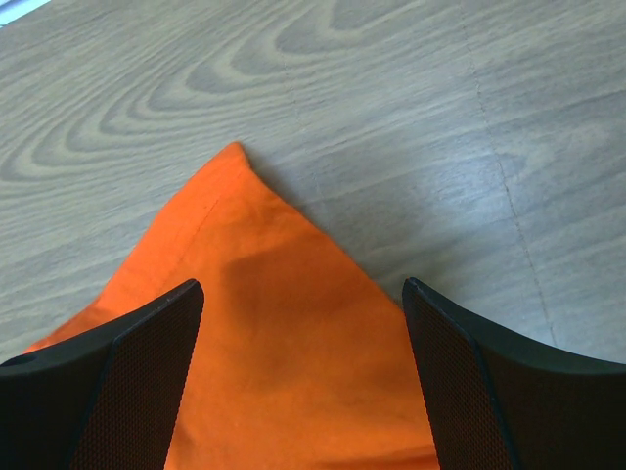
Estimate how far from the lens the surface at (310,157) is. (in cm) roughly 15.5 centimeters
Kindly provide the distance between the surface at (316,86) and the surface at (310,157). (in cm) roughly 2.8 centimeters
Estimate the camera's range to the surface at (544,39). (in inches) roughly 5.3 inches
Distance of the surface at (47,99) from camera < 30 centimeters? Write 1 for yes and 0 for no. 1
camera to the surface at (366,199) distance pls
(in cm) roughly 15.2 centimeters
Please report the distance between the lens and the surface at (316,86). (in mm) roughly 152 millimeters
